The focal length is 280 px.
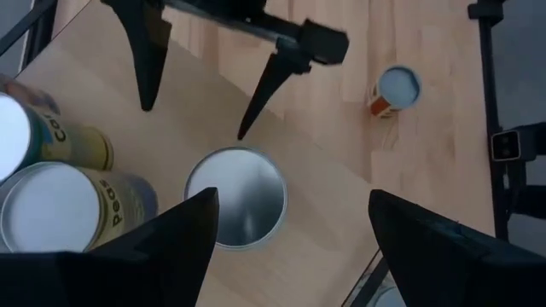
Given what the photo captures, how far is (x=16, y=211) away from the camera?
169 mm

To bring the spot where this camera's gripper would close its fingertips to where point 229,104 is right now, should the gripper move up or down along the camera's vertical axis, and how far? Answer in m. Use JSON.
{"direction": "up", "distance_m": 0.073}

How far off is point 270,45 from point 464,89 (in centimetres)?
33.6

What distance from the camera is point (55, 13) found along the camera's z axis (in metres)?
0.442

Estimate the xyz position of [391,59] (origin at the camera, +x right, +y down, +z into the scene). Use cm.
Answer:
(19.6, -16.3, 46.2)

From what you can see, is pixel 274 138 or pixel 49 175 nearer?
pixel 49 175

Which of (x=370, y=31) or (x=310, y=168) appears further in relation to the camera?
(x=370, y=31)

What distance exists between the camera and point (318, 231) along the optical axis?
0.893ft

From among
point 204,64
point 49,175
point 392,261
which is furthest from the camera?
point 204,64

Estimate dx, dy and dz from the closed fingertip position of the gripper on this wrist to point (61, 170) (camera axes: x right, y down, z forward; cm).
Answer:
(-14.5, -1.0, 6.4)

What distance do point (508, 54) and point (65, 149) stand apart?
0.741 meters

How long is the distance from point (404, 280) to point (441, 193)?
1.363 ft

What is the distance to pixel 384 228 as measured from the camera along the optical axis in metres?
0.096

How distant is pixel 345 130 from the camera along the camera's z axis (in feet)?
1.445

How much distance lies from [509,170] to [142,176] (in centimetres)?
51.1

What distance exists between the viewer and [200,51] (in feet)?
1.464

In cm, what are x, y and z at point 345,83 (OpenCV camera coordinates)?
(11.6, -12.0, 45.2)

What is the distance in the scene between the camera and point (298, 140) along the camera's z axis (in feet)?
0.936

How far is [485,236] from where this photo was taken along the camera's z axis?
0.069 meters

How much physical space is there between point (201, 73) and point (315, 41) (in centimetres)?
15.3

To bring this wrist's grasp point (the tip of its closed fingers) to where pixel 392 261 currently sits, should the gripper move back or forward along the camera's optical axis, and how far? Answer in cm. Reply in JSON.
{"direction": "back", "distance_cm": 1.9}

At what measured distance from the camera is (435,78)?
0.462m

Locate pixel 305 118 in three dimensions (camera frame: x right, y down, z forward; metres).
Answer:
(0.049, -0.059, 0.439)

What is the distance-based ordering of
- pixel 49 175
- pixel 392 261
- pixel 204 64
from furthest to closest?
1. pixel 204 64
2. pixel 49 175
3. pixel 392 261

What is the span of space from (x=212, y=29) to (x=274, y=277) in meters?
0.390

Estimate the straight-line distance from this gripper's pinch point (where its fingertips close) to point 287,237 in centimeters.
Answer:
17.1
